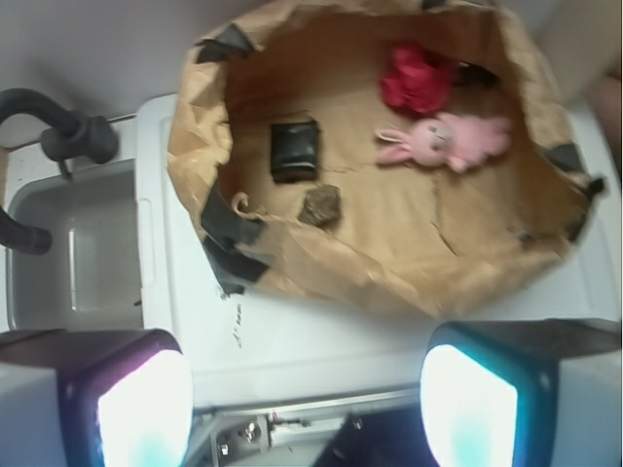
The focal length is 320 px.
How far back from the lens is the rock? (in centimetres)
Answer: 25.6
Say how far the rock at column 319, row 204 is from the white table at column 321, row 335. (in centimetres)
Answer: 10.9
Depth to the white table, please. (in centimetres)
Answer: 26.8
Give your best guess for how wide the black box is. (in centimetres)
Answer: 4.2
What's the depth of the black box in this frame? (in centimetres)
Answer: 27.1
